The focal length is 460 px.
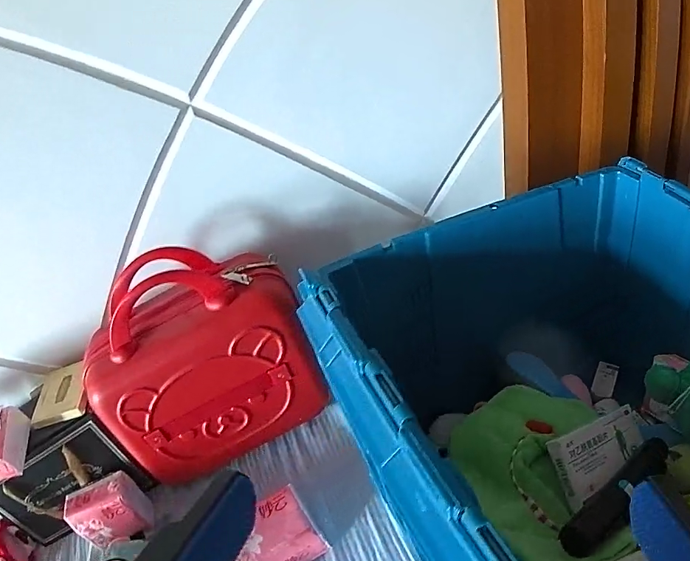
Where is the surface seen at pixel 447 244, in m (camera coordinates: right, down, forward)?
(0.099, -0.036, 0.436)

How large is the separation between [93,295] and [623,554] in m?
0.690

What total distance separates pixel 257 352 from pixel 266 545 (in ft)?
0.743

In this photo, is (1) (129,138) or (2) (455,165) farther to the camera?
(2) (455,165)

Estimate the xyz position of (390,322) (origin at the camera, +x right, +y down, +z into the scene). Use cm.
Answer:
(4.5, 4.1, 44.8)

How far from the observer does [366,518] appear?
0.502 metres

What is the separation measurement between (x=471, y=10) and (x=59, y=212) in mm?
643

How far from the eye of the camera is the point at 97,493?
51.9 cm

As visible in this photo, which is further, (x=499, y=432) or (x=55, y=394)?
(x=55, y=394)

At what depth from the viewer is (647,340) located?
0.489 metres

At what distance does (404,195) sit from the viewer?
0.728 m

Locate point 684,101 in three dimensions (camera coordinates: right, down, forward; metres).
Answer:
(0.620, -0.382, 0.650)

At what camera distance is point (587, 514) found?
278 millimetres

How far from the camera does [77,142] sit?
0.489m

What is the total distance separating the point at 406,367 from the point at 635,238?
320mm

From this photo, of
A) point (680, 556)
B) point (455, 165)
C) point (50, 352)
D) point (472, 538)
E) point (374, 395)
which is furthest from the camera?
point (455, 165)

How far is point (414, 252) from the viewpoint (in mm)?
428

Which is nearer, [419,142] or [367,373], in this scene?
[367,373]

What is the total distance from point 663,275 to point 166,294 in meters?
0.615

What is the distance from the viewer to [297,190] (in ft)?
2.138

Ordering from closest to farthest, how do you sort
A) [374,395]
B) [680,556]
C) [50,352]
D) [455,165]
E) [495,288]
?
[680,556], [374,395], [495,288], [50,352], [455,165]

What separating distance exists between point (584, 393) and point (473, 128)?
1.517ft

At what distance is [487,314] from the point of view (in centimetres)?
48.7
